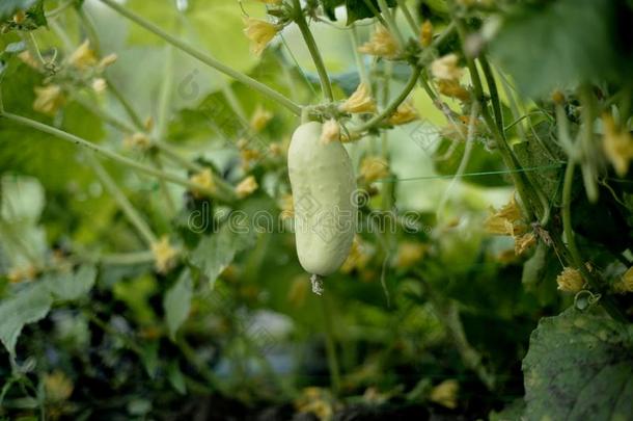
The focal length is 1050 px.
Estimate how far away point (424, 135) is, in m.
0.843
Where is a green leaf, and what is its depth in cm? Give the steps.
Location: (177, 303)
Edge pixels: (169, 337), (186, 270)
Apparent span = √((186 − 169)² + (337 − 270)²) = 69 px
Physical span ≈ 5.9 cm
Distance from the camera = focal length × physical span ÷ apparent span = 1050 × 5.9 ÷ 69 = 89.8 cm
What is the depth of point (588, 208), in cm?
73.7
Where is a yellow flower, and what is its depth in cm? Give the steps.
Location: (616, 146)
Edge pixels: (607, 114), (625, 175)
Apparent span = √((625 − 607)² + (175 − 114)²) = 64 px
Physical span ≈ 3.3 cm
Distance from the camera = focal length × physical span ÷ apparent span = 1050 × 3.3 ÷ 64 = 54.1 cm
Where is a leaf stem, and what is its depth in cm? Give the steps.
Location: (574, 246)
Edge pixels: (566, 167), (620, 321)
Apparent span = √((620 − 566)² + (321 − 167)²) = 163 px
Physical span ≈ 10.6 cm
Distance from the camera = focal length × physical span ÷ apparent span = 1050 × 10.6 ÷ 163 = 68.3 cm
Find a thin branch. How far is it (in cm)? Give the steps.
Location: (122, 201)
Edge pixels: (87, 153), (153, 243)
Apparent span = √((153 − 87)² + (243 − 153)²) = 112 px
Physical span ≈ 10.4 cm
Distance from the camera = focal length × physical span ÷ apparent span = 1050 × 10.4 ÷ 112 = 97.5 cm
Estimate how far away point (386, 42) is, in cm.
65.2
